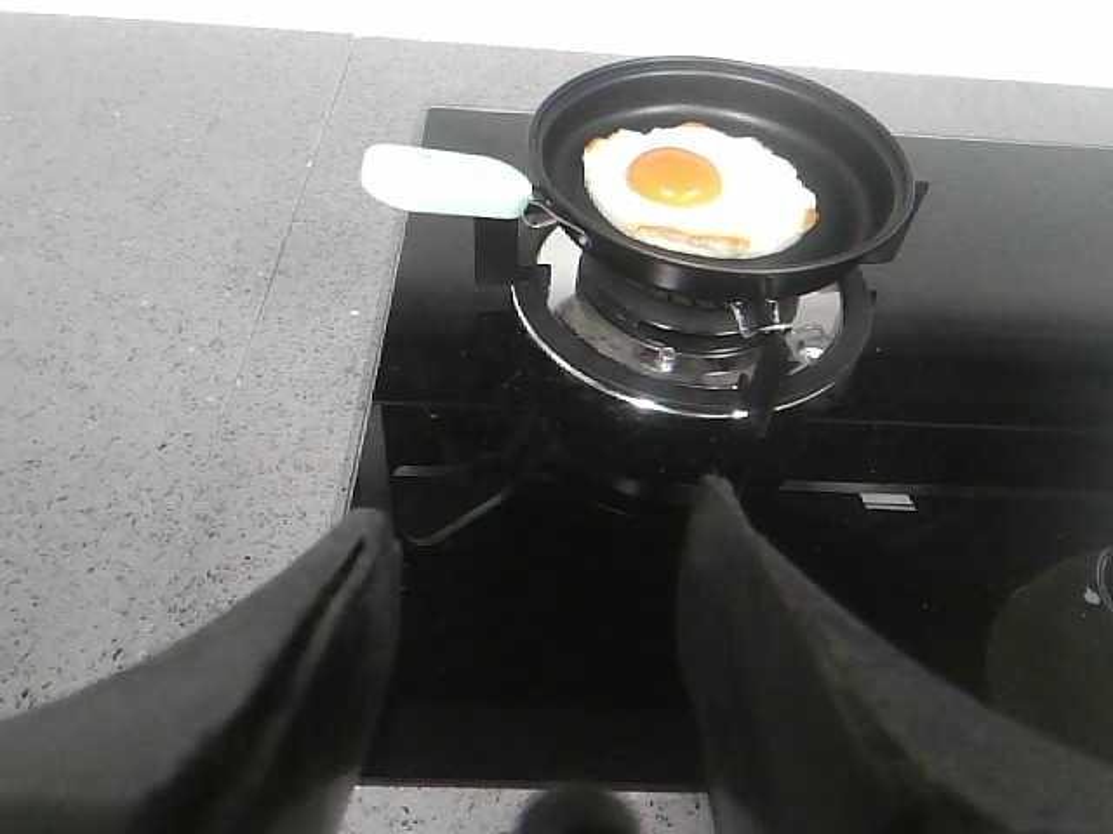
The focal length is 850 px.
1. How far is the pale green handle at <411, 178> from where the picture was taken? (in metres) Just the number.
0.29
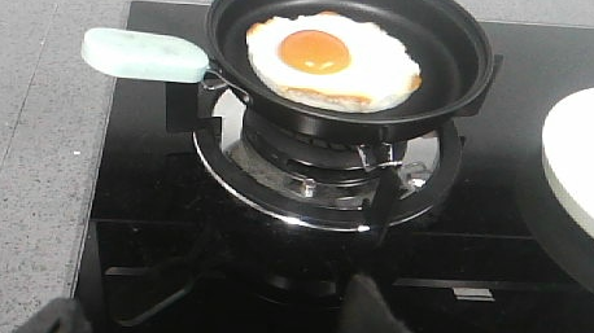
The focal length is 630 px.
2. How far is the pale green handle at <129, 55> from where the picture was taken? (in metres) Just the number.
0.30
